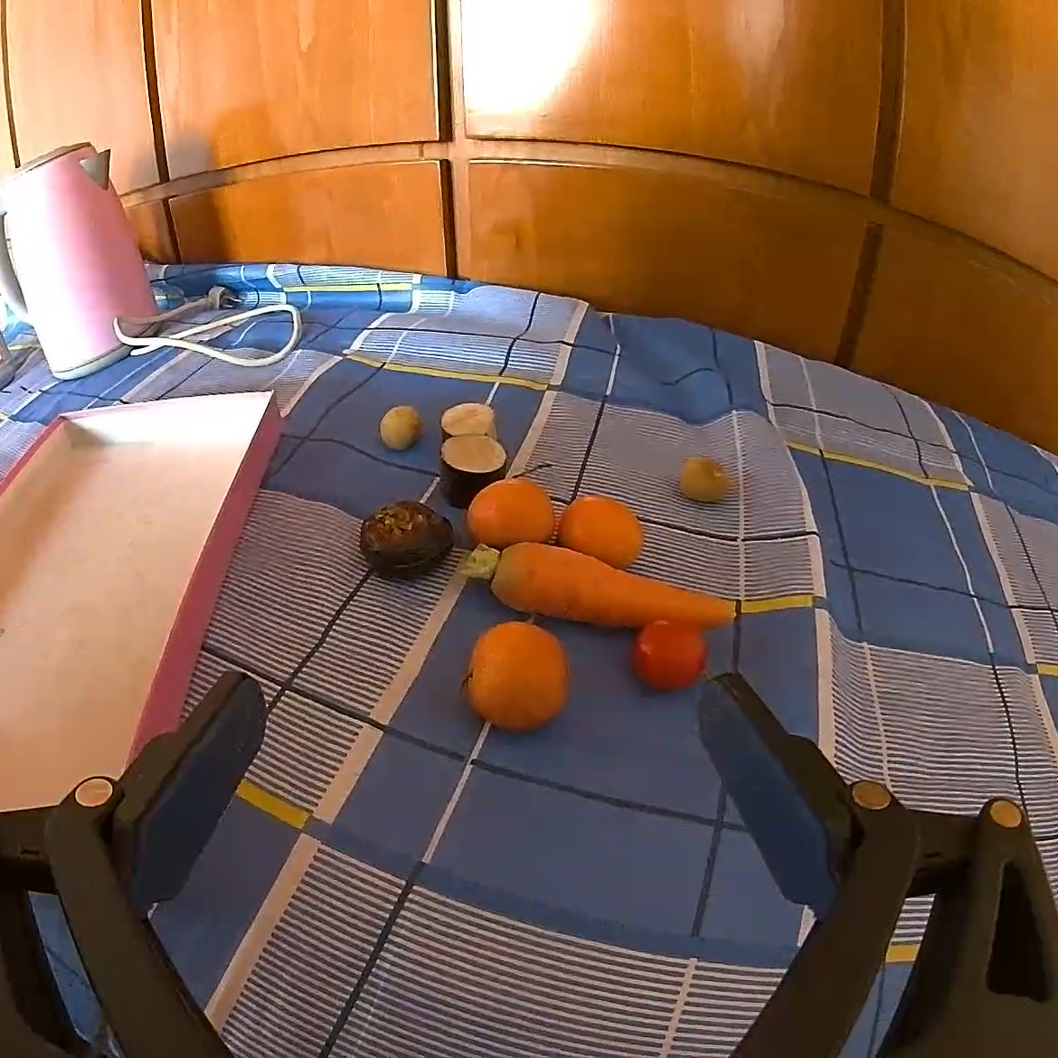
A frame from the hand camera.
<question>Set the gripper width for the carrot located at 535,578: how wide is it? Reply in plain English.</question>
<answer>I'd say 2.6 centimeters.</answer>
<question>How broad is the dark wrinkled fruit located at 404,537? Reply in plain English.</question>
<answer>4.2 centimeters, roughly.</answer>
<question>What's the camera depth reading for the carrot located at 535,578? Reply in plain English.</question>
<answer>23.0 centimeters.</answer>
<question>Give me the depth of the pink tray located at 93,562. Reply in plain English.</question>
<answer>Depth: 25.7 centimeters.</answer>
<question>Distance between the red tomato located at 671,651 and the pink tray located at 93,562 please
Reply in plain English.</question>
<answer>Just about 29.8 centimeters.</answer>
